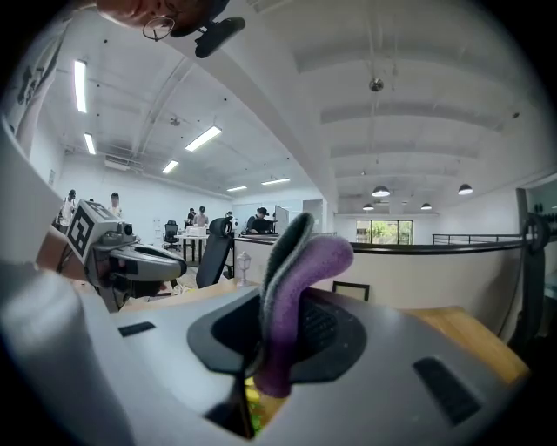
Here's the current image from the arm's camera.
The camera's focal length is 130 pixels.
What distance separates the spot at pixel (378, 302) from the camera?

16 in.

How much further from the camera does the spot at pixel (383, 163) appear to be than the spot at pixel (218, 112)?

44 in.

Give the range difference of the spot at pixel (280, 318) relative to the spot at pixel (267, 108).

-37 in.

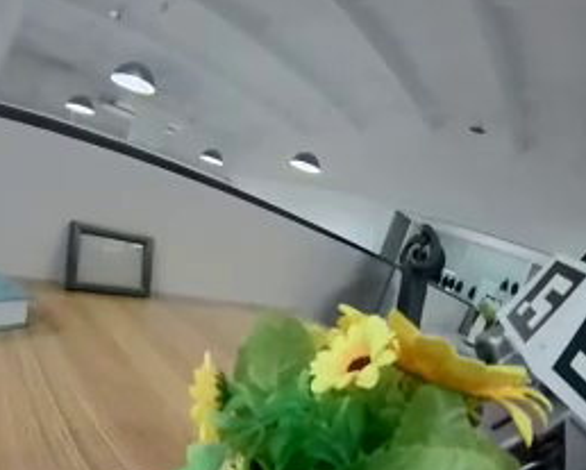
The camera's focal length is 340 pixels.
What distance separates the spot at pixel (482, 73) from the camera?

148 in.

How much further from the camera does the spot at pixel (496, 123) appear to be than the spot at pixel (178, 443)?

169 in.

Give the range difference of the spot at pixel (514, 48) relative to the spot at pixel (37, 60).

-62 in.

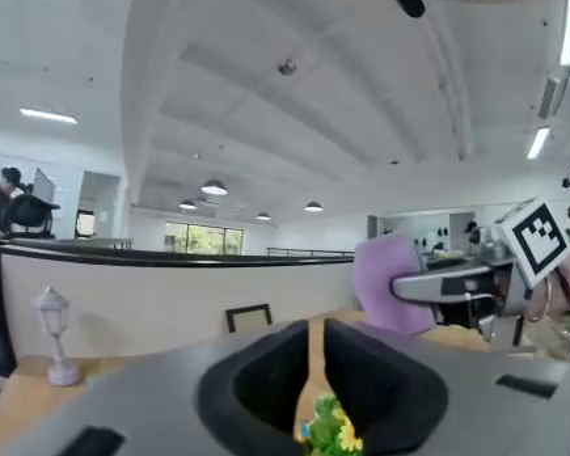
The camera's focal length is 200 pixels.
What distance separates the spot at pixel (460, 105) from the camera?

81 in.

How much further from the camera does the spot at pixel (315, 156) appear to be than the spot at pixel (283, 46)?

117 in.

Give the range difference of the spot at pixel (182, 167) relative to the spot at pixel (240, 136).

38 in.

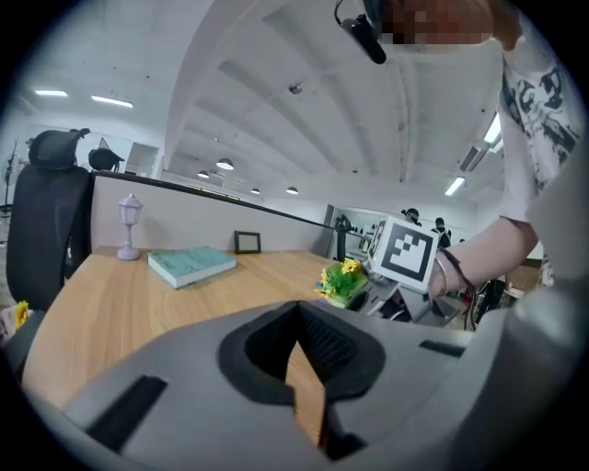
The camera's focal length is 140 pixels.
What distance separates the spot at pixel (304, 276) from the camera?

22 in.

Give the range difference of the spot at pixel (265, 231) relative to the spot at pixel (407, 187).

-130 in.

